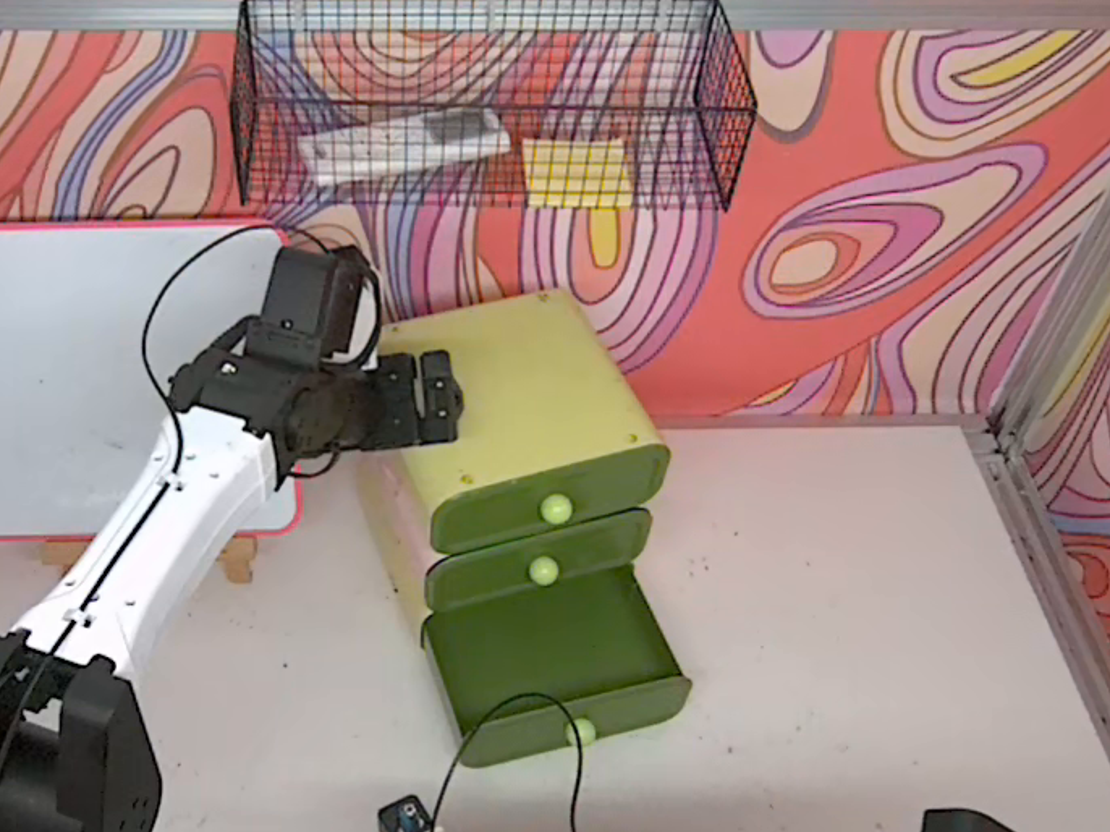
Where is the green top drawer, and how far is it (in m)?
(625, 478), 0.922 m
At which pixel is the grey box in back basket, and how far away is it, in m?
(358, 148), 0.906 m
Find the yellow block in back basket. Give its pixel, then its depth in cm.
(571, 164), 92.2 cm
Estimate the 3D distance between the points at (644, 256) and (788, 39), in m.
0.22
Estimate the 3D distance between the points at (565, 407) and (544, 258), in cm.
24.1
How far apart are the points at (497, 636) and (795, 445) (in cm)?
44.1
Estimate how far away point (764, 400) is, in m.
1.25
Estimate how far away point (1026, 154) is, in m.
1.03
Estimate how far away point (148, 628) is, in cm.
59.7
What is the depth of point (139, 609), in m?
0.59
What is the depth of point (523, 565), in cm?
96.7
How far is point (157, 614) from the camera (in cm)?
60.5
